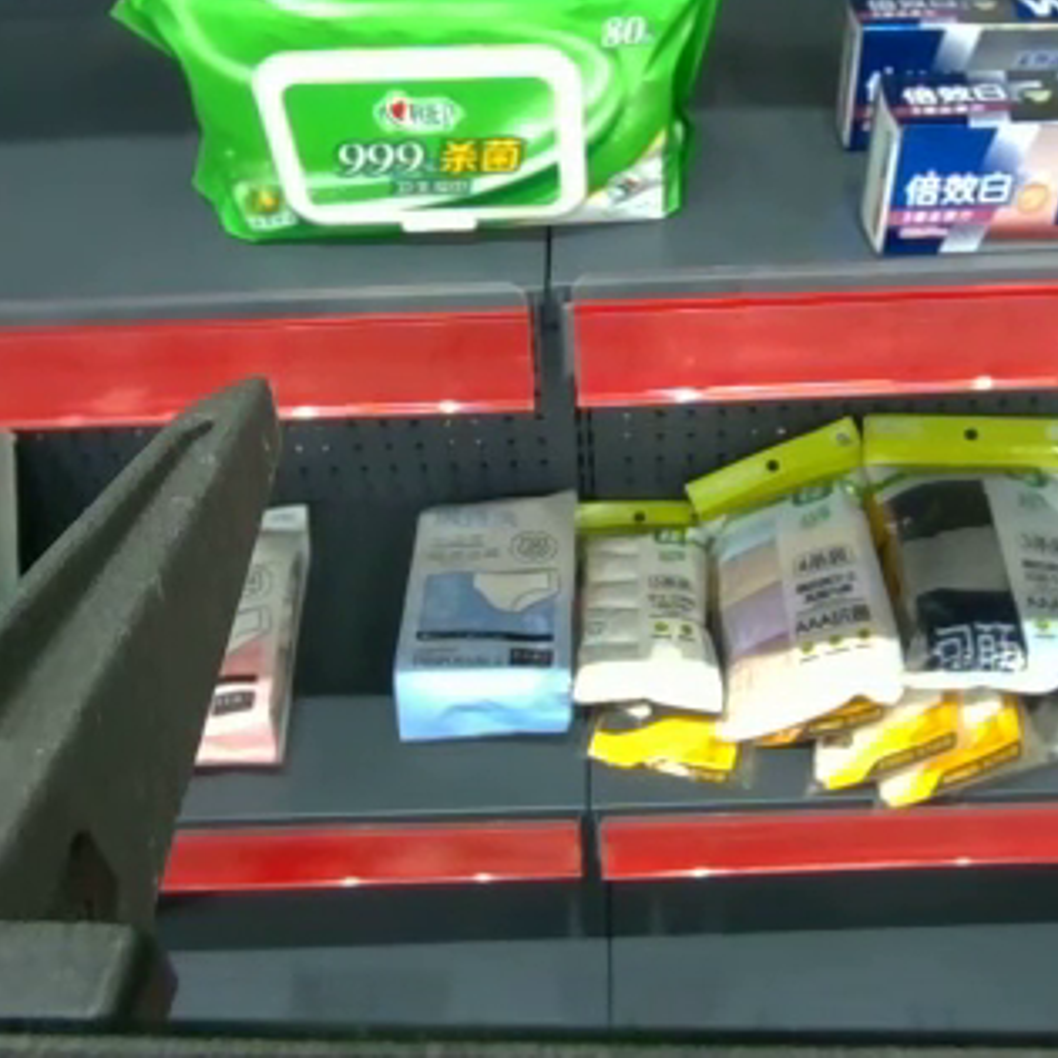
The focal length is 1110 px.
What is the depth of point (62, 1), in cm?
63.8
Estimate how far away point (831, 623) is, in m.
0.734
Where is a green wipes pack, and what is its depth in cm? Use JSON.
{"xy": [421, 85], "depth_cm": 39.1}
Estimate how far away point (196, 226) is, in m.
0.467
